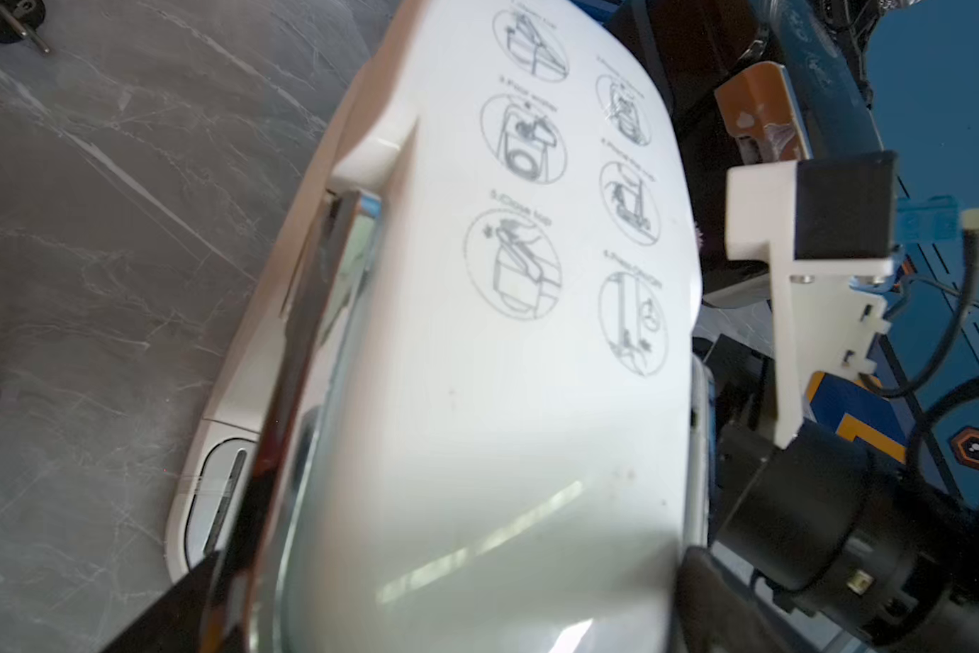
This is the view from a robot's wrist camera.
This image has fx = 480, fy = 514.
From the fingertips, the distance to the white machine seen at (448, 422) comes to 3.9 cm.
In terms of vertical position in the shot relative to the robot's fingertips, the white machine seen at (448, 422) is further up.
